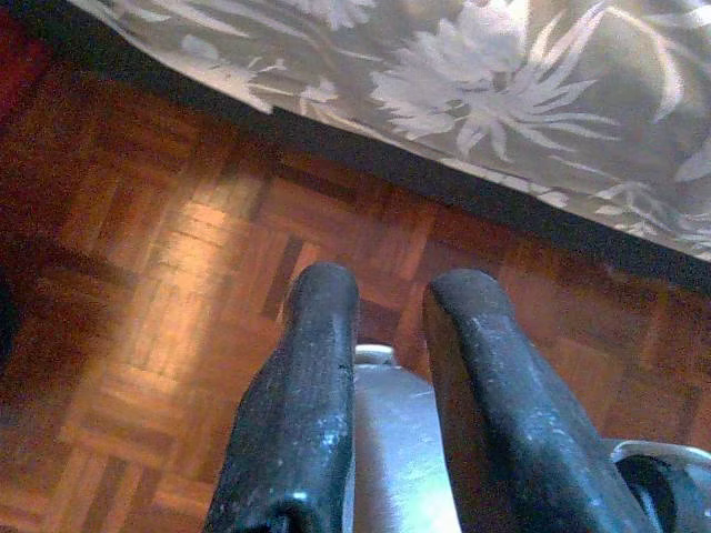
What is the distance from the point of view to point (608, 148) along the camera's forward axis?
0.380m

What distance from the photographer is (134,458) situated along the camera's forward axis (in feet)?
2.079

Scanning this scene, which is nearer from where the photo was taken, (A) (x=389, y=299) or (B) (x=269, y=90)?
(B) (x=269, y=90)

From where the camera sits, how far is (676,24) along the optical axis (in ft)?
0.932

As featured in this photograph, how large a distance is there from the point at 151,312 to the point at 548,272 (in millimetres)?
612

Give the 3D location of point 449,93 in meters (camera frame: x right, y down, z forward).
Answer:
(0.079, -0.148, 0.378)

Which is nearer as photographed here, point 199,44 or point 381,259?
point 199,44

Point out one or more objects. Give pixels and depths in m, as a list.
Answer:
- parquet floor (157,277): 0.648 m

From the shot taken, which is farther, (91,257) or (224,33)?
(91,257)

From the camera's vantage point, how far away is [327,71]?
0.408m

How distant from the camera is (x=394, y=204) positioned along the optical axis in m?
0.688

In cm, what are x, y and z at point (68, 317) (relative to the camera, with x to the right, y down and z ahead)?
(-40.7, 7.0, 63.1)

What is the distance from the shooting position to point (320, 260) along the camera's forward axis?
2.215 feet

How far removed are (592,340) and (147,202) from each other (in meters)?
0.728

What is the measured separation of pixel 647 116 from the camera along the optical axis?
0.334 meters

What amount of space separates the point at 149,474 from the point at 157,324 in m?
0.214

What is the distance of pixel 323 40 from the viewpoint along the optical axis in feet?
1.200

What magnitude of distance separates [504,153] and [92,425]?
0.645 metres
